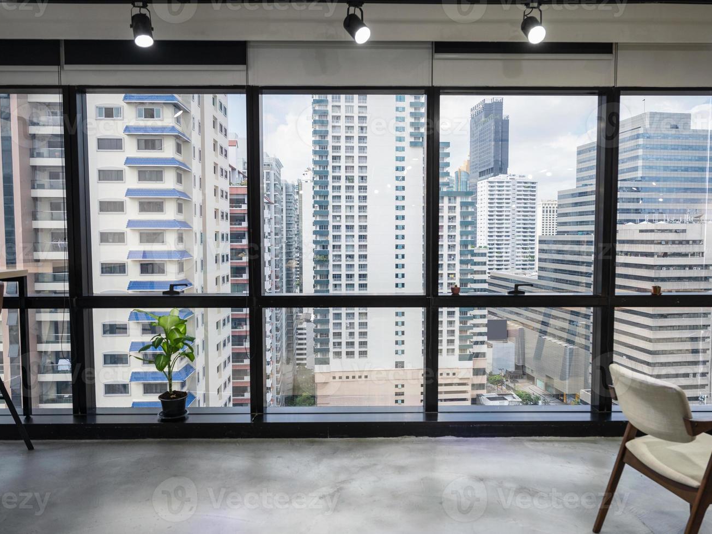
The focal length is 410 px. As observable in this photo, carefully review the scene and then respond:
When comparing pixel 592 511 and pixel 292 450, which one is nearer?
pixel 592 511

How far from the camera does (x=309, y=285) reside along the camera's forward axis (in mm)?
3250

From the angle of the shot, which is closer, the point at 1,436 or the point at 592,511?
the point at 592,511

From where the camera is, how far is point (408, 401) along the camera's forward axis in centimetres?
333

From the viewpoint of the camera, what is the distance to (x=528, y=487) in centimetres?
247

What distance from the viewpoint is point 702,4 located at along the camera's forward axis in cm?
297

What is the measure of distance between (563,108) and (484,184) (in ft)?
2.80

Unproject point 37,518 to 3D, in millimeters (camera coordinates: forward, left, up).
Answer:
(2230, 1708, -1348)

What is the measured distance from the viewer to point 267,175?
3.22m

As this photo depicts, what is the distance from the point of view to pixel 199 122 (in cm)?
322

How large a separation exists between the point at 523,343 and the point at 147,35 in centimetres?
348

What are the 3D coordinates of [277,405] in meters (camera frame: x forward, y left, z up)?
(3.34, 0.63, -1.12)

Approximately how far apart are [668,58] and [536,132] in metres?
1.07

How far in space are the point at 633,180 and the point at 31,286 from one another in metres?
4.75

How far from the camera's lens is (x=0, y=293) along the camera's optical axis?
2.71 metres

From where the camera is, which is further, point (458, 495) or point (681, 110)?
point (681, 110)

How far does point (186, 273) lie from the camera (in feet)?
10.8

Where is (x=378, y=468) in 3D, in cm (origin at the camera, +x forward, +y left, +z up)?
(268, -15, -131)

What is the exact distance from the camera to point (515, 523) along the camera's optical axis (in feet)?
7.11

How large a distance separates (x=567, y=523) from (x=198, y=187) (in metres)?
3.24

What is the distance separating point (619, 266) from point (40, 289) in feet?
14.8
